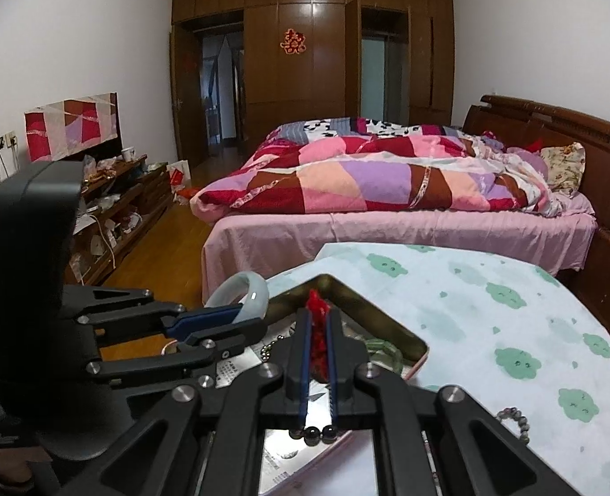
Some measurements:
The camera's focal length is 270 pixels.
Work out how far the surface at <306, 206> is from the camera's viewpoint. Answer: The surface at <306, 206> sits about 3 ft away.
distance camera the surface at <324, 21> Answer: About 8 ft.
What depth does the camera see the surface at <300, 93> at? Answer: Roughly 10 ft.
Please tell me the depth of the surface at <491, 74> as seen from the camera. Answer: The depth is 6 ft.
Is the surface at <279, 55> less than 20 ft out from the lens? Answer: yes
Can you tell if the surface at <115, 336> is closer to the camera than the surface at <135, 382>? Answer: no
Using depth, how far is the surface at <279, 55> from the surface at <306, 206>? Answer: approx 9 ft
